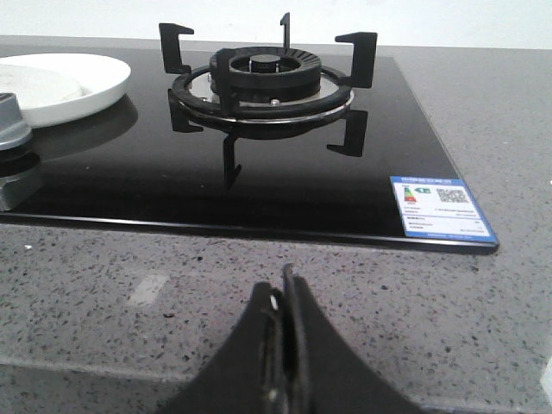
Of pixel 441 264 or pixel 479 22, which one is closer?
pixel 441 264

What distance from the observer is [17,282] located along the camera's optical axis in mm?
202

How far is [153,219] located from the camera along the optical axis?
0.784ft

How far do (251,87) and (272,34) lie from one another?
1.080 feet

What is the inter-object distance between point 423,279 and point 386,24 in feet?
1.75

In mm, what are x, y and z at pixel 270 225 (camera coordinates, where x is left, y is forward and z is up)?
(2, 233, -16)

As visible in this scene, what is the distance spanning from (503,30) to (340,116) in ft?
1.34

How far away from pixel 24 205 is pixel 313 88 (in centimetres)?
25.8

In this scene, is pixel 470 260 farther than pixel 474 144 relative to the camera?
No

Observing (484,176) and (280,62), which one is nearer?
(484,176)

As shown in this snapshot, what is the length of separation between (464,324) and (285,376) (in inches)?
4.66

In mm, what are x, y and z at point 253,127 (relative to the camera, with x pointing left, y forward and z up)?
(17, 353, 58)

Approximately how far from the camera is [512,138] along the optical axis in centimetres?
35.3

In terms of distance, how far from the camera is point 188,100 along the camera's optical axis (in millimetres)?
379

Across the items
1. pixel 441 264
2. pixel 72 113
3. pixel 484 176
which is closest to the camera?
pixel 441 264

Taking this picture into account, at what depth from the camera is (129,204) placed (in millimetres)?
251

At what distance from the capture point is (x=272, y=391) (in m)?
0.07

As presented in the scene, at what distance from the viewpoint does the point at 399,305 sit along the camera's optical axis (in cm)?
19.2

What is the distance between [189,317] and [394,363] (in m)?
0.09

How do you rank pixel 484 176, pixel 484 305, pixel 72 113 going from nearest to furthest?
pixel 484 305 → pixel 484 176 → pixel 72 113

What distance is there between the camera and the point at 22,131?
0.29m

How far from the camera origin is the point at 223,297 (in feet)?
0.64

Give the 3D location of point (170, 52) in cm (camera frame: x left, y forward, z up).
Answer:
(10.5, 43.7, 14.8)
